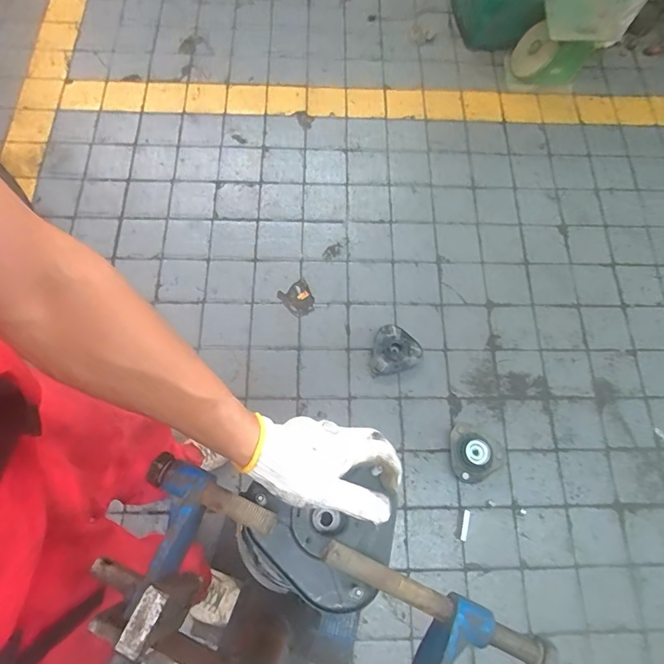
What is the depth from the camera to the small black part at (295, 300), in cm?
143.9
